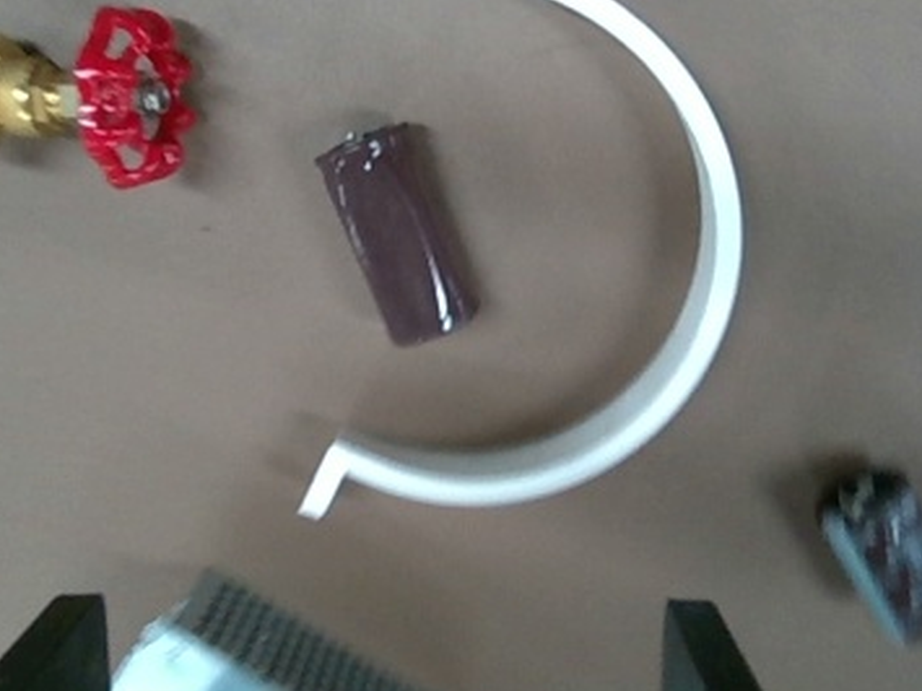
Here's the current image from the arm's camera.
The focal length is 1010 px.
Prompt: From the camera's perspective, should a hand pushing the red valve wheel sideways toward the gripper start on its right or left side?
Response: left

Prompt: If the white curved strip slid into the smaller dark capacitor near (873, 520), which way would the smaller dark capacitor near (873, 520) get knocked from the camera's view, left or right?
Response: right

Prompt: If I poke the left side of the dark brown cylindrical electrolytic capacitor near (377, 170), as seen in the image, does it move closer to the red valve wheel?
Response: no

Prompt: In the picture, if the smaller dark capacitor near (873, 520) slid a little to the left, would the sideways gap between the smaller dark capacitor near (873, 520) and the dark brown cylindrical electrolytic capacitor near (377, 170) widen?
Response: no

